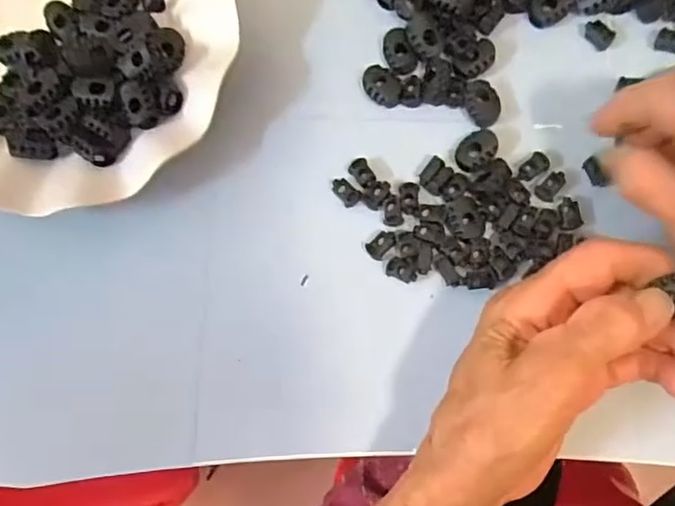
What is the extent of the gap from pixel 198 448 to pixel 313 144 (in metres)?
0.166

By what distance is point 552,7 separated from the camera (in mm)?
297

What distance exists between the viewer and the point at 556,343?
200mm

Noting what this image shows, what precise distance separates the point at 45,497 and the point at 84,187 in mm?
655

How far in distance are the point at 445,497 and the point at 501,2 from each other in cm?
24.1

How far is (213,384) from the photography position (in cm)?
28.6

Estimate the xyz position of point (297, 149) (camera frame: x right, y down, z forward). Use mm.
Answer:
(-19, -53, 314)

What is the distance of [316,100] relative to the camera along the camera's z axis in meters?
0.318

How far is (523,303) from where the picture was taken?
226 mm

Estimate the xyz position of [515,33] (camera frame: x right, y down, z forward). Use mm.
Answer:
(93, -111, 303)

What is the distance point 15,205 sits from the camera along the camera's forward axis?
298 millimetres

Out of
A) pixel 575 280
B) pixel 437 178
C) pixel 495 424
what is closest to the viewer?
pixel 495 424

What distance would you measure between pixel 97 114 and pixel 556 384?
246 mm

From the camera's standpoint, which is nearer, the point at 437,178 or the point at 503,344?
the point at 503,344

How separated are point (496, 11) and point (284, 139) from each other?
0.126 metres

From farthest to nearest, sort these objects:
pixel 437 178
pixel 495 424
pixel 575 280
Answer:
1. pixel 437 178
2. pixel 575 280
3. pixel 495 424

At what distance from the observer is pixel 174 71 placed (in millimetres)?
311

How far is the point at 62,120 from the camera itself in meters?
0.301

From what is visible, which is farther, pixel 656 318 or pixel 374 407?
pixel 374 407

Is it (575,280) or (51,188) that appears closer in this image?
(575,280)

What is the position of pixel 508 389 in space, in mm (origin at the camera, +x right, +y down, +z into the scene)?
(63, 50, 202)

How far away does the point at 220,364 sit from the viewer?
0.288m

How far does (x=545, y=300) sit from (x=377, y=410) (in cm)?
11.3
